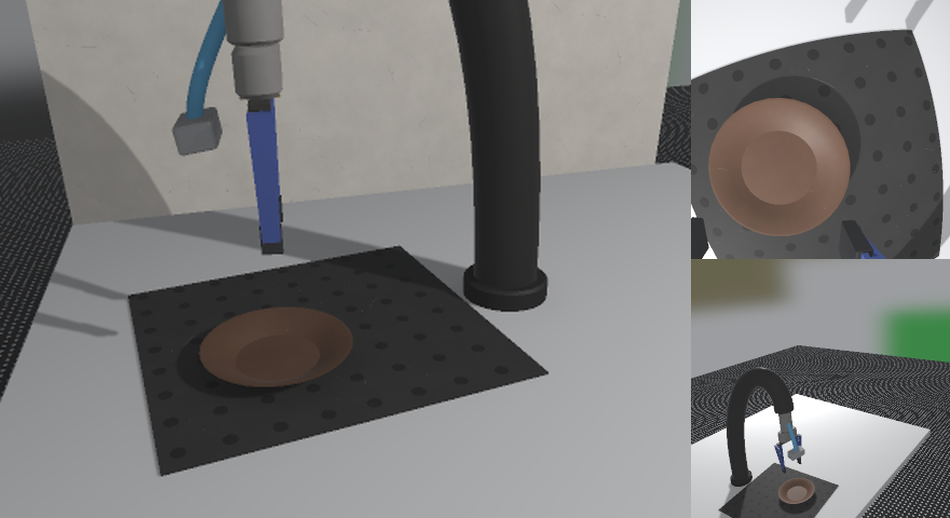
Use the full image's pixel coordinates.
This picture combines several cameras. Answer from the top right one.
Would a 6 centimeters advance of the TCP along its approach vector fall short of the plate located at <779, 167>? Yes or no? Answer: Yes
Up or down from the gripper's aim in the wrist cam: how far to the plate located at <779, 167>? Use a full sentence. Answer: To bring the jaws onto the plate located at <779, 167> vertically in the wrist view, the gripper should travel 0.8 centimeters up.
